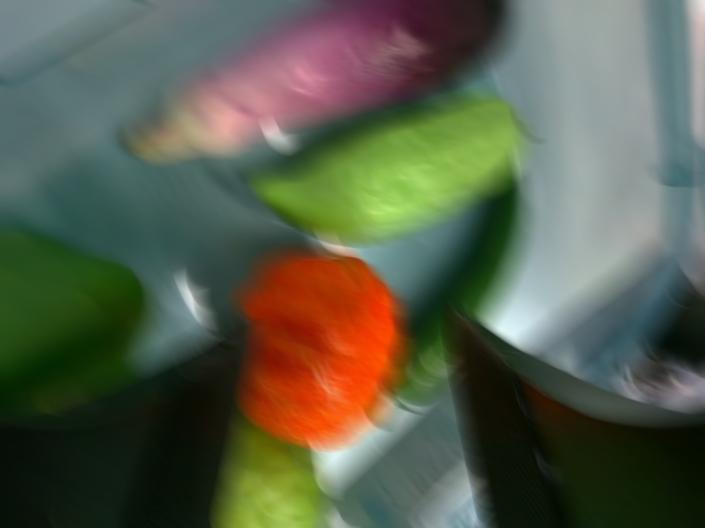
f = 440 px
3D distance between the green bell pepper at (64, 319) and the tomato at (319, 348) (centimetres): 7.8
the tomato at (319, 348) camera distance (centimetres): 15.5
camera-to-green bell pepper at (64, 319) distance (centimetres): 11.7
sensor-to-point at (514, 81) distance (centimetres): 24.3
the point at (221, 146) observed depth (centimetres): 16.2
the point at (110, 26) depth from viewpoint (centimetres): 15.5
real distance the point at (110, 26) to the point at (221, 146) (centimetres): 5.6
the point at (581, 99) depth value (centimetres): 27.7
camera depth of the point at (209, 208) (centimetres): 18.8
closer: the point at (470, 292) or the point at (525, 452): point at (525, 452)
